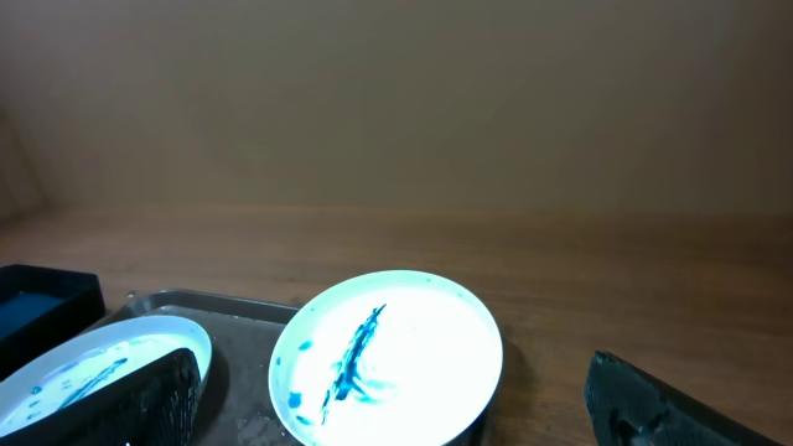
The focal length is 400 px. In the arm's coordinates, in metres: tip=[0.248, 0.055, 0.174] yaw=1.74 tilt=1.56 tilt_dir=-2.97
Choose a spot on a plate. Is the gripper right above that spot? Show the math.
Plate: pixel (387, 361)
Going straight down, the gripper lands: below the image
Error right in the image ≈ -0.022 m
Error up in the image ≈ 0.180 m
Image right, in the arm's axes = (cos(yaw), sin(yaw)) = (cos(1.74), sin(1.74)) = (-0.168, 0.986)
Image up, in the arm's axes = (-sin(yaw), cos(yaw)) = (-0.986, -0.168)
Move = error right × image right + error up × image up = -0.022 × (-0.168, 0.986) + 0.180 × (-0.986, -0.168) = (-0.174, -0.052) m
New position = tip + move = (0.248, 0.055) + (-0.174, -0.052) = (0.074, 0.003) m
Distance to move = √((-0.174)² + (-0.052)²) = 0.182 m
Lined up (within 0.02 m)? 0.182 ≥ 0.02, so no
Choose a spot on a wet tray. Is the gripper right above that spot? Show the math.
Wet tray: pixel (243, 322)
Going straight down, the gripper lands: below the image
Error right in the image ≈ -0.175 m
Error up in the image ≈ 0.260 m
Image right, in the arm's axes = (cos(yaw), sin(yaw)) = (cos(1.74), sin(1.74)) = (-0.168, 0.986)
Image up, in the arm's axes = (-sin(yaw), cos(yaw)) = (-0.986, -0.168)
Move = error right × image right + error up × image up = -0.175 × (-0.168, 0.986) + 0.260 × (-0.986, -0.168) = (-0.227, -0.216) m
New position = tip + move = (0.248, 0.055) + (-0.227, -0.216) = (0.021, -0.161) m
Distance to move = √((-0.227)² + (-0.216)²) = 0.313 m
Lined up (within 0.02 m)? 0.313 ≥ 0.02, so no
